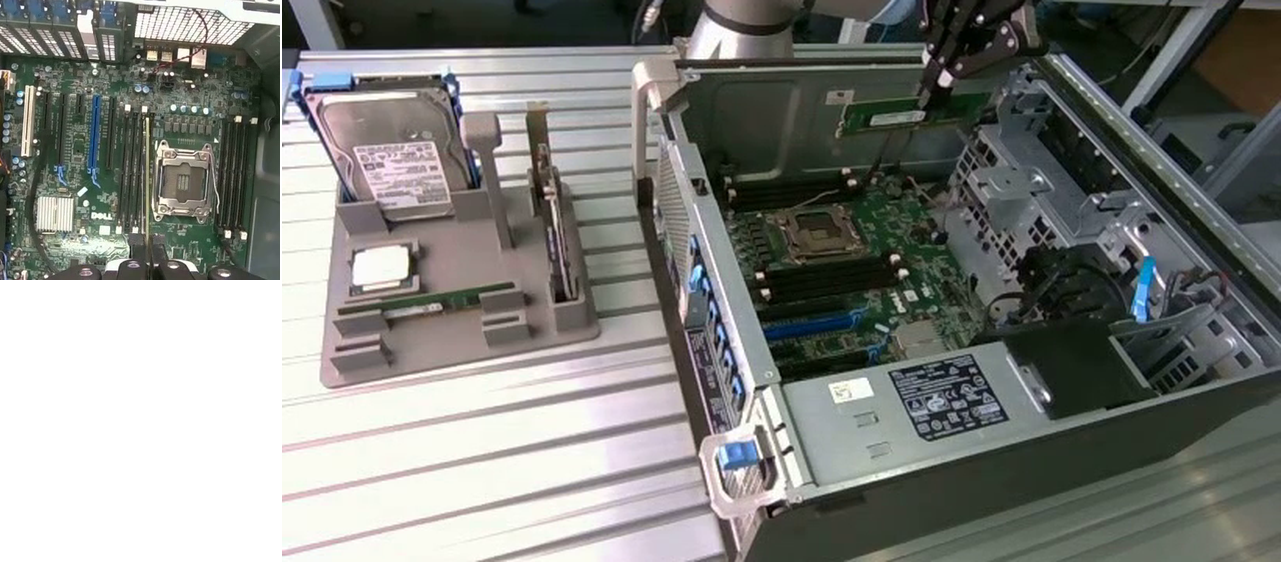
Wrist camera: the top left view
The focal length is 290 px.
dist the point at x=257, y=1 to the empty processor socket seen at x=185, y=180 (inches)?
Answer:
About 8 in
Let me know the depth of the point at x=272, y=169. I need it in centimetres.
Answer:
About 35 cm
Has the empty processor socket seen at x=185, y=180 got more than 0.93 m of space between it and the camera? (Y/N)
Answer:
N
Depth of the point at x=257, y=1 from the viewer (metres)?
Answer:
About 0.25 m
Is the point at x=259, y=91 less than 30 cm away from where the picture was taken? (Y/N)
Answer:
N
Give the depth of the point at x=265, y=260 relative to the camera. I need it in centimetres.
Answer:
About 34 cm
